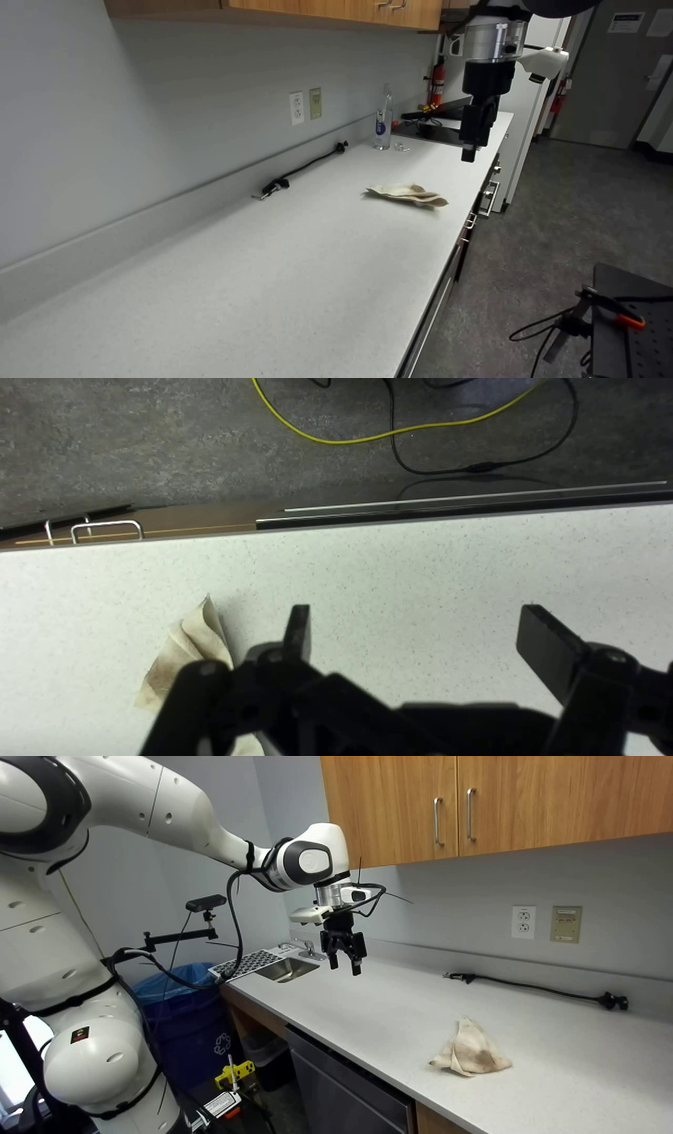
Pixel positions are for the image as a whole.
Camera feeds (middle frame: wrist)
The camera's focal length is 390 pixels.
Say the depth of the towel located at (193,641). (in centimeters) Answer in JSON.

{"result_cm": 43.4}

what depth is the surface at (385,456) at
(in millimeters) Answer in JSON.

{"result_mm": 1282}

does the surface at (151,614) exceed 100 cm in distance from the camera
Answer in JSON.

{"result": false}

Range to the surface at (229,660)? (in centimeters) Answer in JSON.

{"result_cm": 45.1}

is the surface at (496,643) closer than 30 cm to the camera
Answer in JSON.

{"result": false}

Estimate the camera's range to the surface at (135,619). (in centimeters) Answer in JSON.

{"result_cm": 47.0}

